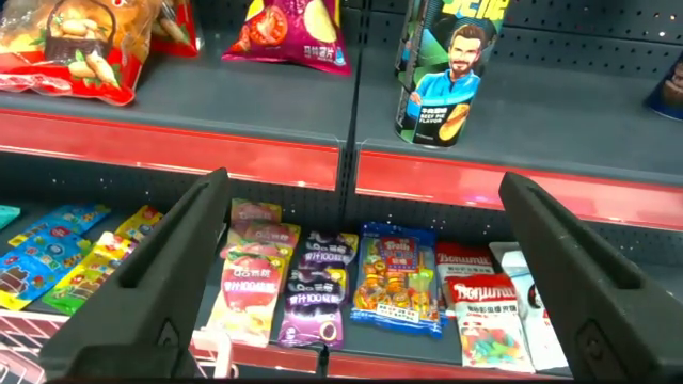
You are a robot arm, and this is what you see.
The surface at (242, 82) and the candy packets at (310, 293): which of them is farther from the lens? candy packets at (310, 293)
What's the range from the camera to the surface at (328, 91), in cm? 40.4
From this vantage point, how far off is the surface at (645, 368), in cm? 6.5
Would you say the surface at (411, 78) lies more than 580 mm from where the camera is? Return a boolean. false
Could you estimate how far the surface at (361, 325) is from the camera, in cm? 61.2
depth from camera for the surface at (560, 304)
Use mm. 92
